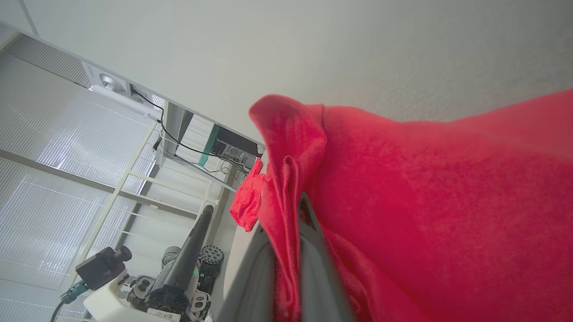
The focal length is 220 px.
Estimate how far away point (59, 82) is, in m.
2.090
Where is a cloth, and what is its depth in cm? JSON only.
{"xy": [245, 205], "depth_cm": 48.6}
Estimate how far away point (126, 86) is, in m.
1.124
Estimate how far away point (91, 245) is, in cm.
197.5
